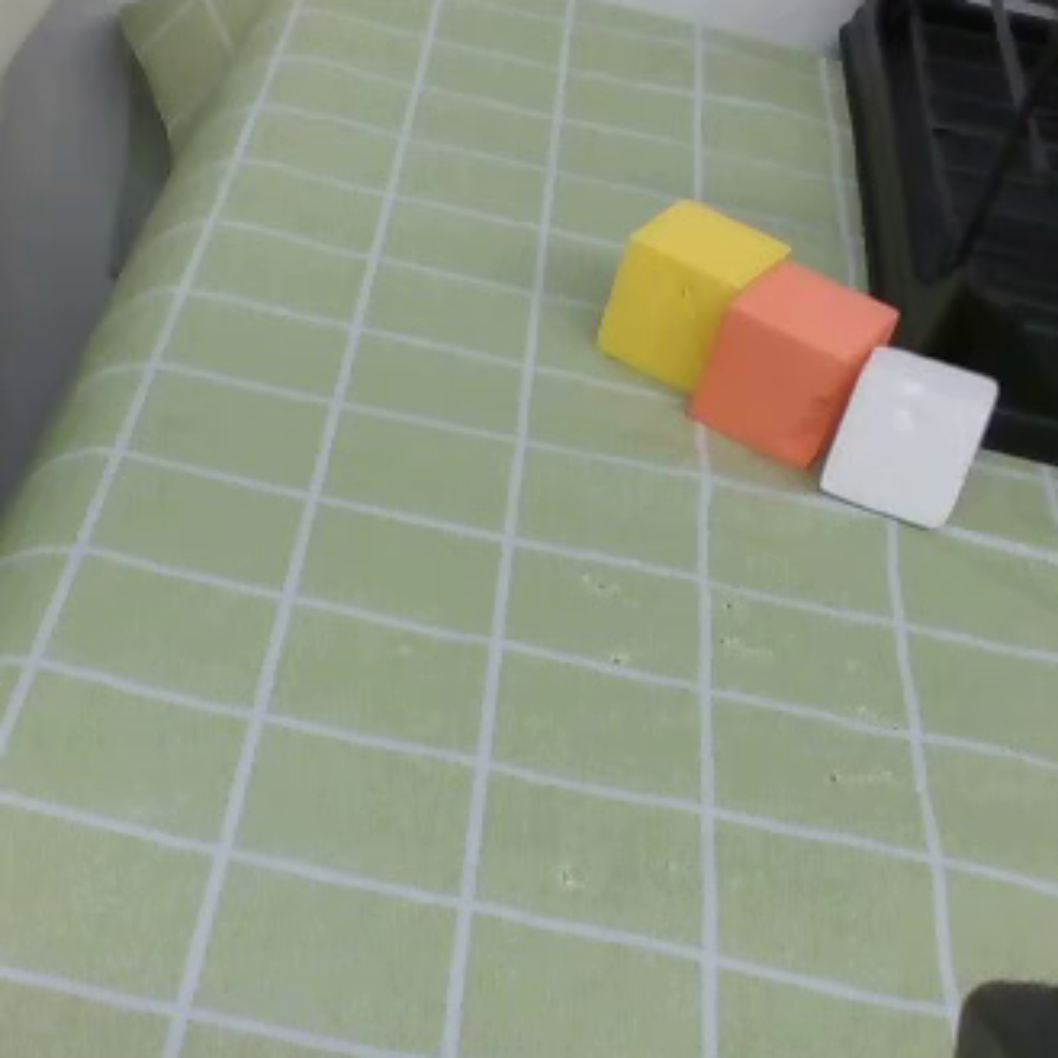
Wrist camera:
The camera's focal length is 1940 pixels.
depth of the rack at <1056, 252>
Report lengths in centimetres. ~60.2 centimetres
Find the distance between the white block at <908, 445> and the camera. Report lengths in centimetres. ~49.9 centimetres
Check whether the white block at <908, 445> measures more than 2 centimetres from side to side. yes
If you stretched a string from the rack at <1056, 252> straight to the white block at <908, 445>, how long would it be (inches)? ~5.7 inches
